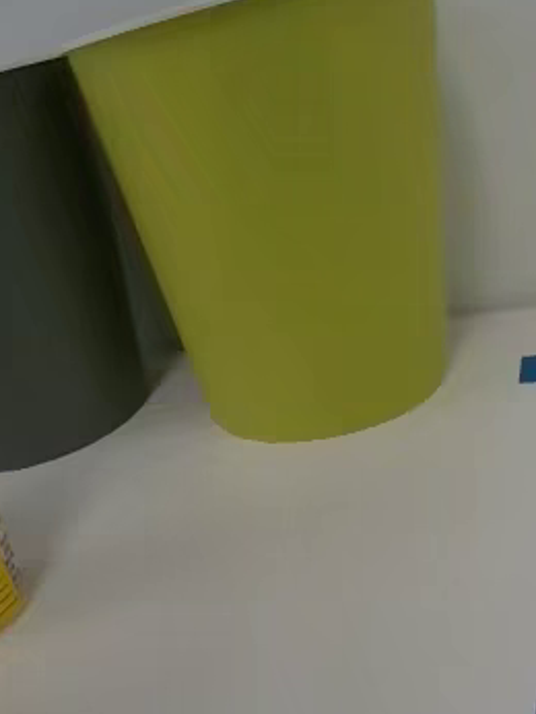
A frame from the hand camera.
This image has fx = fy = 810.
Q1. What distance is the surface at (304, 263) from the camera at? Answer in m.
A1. The z-distance from the camera to the surface at (304, 263) is 0.426 m.

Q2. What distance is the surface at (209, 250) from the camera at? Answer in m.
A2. The z-distance from the camera to the surface at (209, 250) is 0.432 m.

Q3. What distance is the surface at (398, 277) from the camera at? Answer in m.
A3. The z-distance from the camera to the surface at (398, 277) is 0.448 m.

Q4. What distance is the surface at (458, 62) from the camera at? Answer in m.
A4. The z-distance from the camera to the surface at (458, 62) is 0.531 m.

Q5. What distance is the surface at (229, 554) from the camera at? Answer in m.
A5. The z-distance from the camera to the surface at (229, 554) is 0.384 m.

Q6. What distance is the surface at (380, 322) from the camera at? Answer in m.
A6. The z-distance from the camera to the surface at (380, 322) is 0.450 m.

